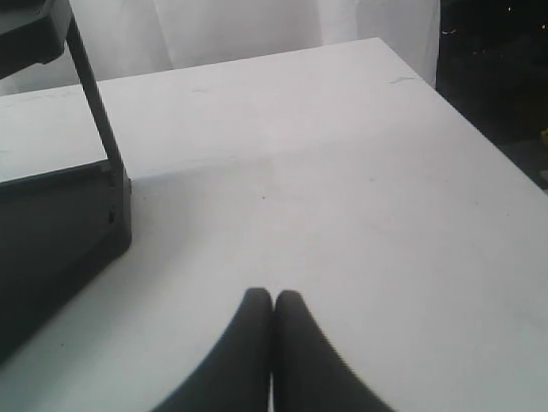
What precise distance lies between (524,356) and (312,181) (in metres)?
0.221

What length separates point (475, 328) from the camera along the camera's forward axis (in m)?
0.303

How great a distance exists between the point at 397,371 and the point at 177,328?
14.2 cm

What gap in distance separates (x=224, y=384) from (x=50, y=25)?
0.918 ft

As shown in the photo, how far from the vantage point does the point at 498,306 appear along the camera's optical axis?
1.028ft

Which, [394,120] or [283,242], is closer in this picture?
[283,242]

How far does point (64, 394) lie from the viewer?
0.980 feet

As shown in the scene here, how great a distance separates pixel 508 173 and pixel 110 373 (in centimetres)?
34.3

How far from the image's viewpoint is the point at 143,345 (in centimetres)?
32.0

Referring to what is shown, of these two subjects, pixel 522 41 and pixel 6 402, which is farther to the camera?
pixel 522 41

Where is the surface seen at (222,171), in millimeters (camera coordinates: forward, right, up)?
(477, -50, 33)

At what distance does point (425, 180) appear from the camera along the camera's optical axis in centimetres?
42.4

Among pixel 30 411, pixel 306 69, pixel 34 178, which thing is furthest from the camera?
pixel 306 69

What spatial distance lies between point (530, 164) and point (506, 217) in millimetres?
1091

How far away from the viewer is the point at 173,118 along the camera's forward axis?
0.582 metres

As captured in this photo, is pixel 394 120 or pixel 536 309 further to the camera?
pixel 394 120

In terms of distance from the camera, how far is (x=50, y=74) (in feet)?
2.410

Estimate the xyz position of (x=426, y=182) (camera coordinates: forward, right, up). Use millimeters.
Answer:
(423, 130, 20)

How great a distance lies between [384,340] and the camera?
0.300m

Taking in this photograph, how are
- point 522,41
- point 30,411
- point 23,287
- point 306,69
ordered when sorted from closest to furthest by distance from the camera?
point 30,411 < point 23,287 < point 306,69 < point 522,41

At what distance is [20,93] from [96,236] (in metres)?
0.431

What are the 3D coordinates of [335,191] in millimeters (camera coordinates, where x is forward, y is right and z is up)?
(428, 53, 12)

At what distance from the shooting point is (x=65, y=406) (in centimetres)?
29.3
